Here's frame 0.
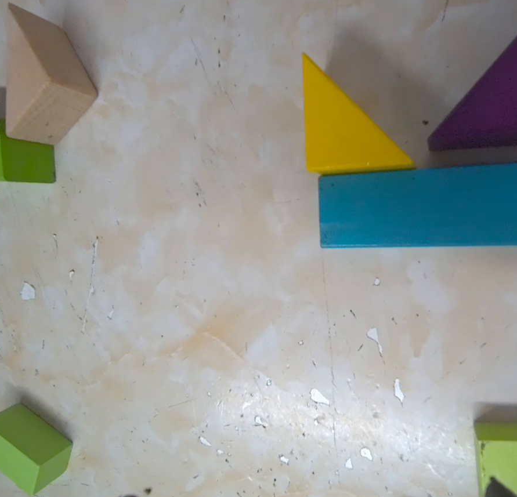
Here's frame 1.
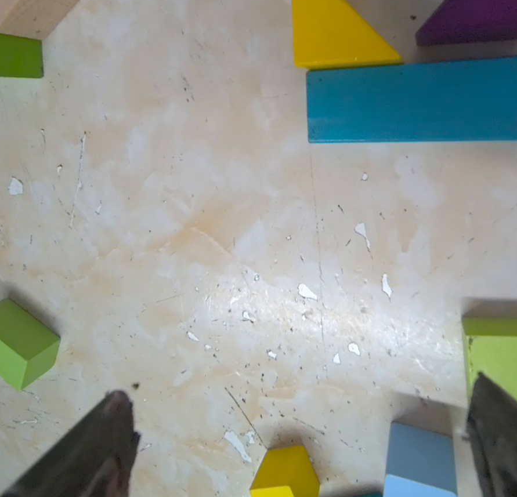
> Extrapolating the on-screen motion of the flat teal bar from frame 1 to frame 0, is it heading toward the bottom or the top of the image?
the bottom
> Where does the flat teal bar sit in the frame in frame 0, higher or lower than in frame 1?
lower
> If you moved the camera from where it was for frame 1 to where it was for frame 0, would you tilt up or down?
up
